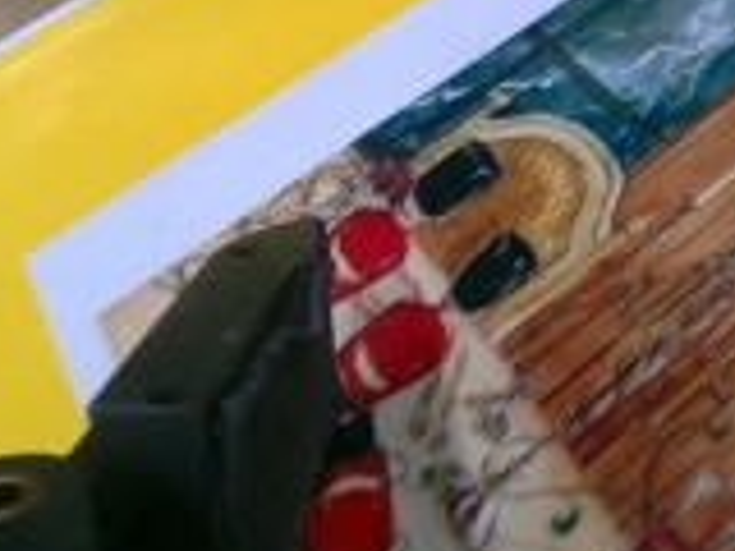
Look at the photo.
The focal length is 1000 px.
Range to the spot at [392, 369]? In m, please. About 0.098 m.
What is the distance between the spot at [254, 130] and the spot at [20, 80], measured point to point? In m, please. About 0.045 m.
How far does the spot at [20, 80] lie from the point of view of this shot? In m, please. About 0.157 m.
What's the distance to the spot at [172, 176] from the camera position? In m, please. About 0.131 m.
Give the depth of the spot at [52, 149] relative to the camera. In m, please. About 0.143 m.
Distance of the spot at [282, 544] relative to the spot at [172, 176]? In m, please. About 0.062 m.
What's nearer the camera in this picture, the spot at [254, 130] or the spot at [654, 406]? The spot at [654, 406].
